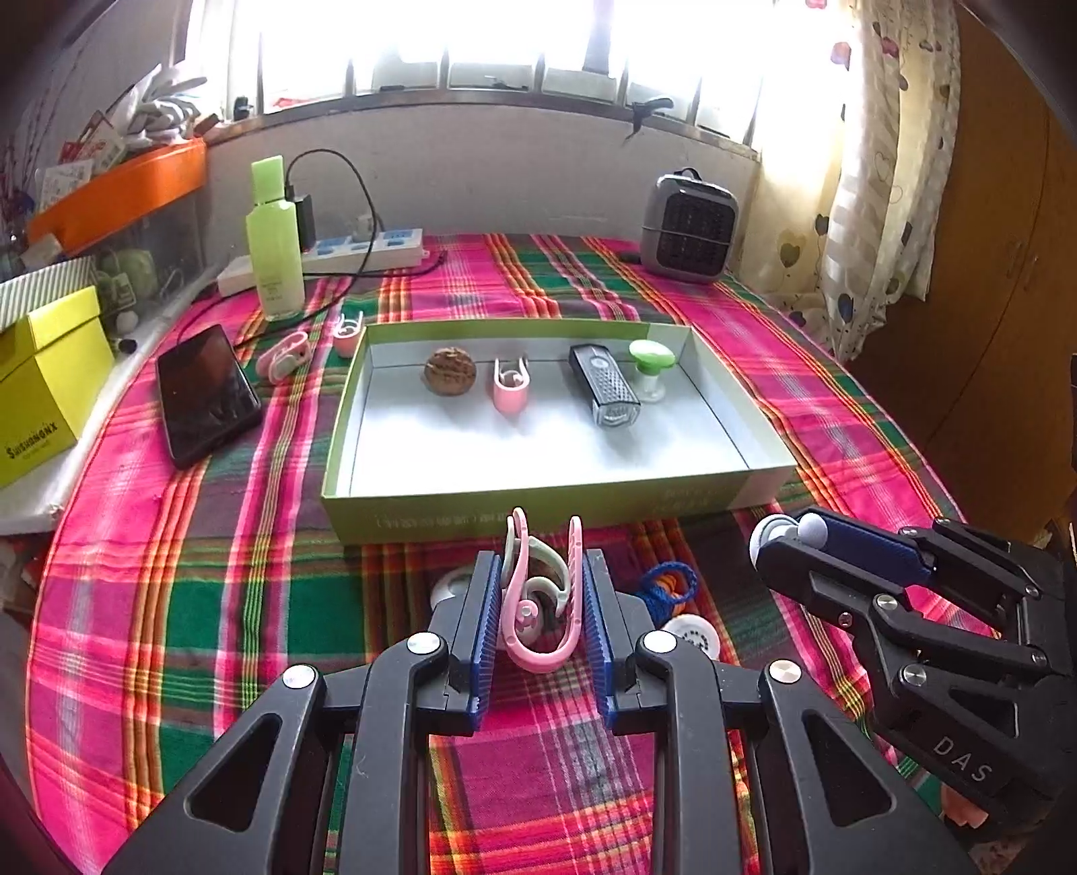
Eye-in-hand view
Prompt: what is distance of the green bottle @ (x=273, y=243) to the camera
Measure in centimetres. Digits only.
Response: 26.6

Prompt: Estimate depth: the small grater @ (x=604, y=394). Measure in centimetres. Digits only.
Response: 23.9

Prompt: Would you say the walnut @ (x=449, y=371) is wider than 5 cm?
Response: No

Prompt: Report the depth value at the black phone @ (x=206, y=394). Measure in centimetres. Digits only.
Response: 22.3

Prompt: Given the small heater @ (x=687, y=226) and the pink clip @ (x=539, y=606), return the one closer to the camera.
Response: pink clip

